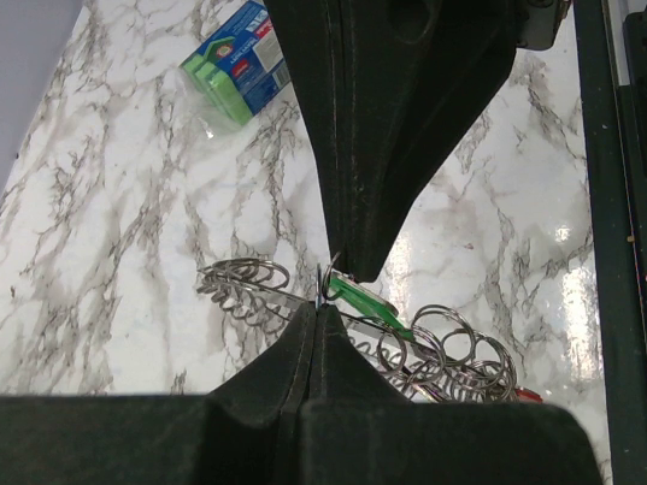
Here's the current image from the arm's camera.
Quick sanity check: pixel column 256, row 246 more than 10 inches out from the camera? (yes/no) yes
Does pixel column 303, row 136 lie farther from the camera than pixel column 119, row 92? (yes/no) no
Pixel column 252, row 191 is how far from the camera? I'd estimate 21 inches.
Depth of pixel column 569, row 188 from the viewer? I'd estimate 17 inches.
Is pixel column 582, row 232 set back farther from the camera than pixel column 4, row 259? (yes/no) no
